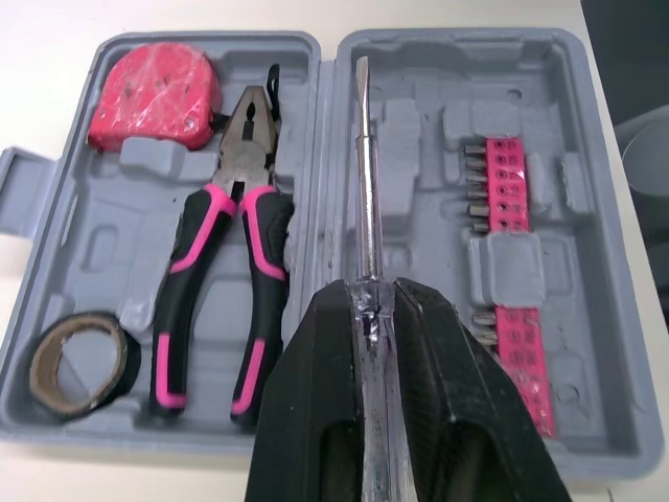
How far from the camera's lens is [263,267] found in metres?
0.168

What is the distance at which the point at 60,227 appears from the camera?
181 millimetres

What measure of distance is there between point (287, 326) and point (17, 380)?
108 millimetres

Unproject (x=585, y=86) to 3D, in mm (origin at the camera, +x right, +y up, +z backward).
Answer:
(116, 76, -188)

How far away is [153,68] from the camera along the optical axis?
8.13 inches

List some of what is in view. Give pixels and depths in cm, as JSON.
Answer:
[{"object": "screwdriver", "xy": [364, 179], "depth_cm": 11.2}]

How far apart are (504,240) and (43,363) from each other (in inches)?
7.62

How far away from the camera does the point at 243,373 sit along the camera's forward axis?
0.153 m

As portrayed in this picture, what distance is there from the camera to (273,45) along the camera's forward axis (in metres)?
0.213

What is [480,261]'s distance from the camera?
6.56 inches

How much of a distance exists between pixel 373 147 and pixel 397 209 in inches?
2.46

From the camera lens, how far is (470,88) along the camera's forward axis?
0.205 m

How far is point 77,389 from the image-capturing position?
0.539 feet

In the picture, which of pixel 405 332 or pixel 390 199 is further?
pixel 390 199

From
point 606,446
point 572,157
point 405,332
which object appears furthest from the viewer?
point 572,157

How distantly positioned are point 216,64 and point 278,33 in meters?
0.037

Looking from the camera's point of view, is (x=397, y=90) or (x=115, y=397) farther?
(x=397, y=90)

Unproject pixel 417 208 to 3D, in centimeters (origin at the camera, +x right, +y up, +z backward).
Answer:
(3.6, 1.9, -18.2)
